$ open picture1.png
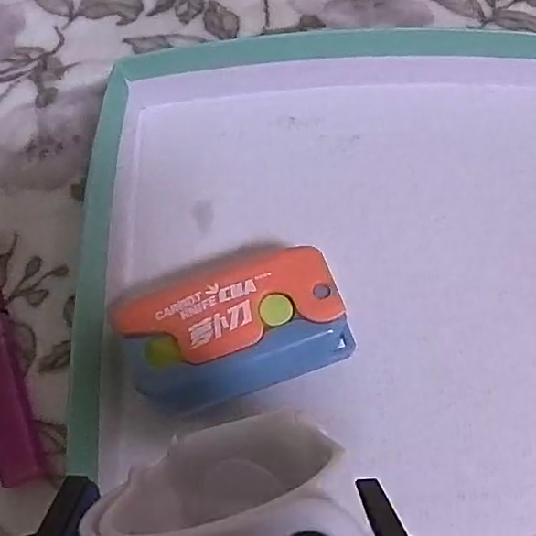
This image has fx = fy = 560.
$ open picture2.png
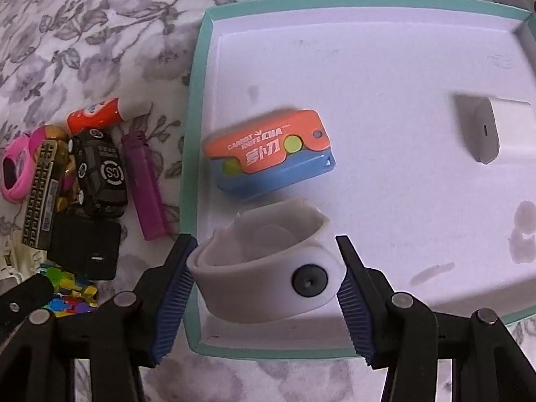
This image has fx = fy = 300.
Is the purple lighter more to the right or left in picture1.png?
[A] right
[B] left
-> B
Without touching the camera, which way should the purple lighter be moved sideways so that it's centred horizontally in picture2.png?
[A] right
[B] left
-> A
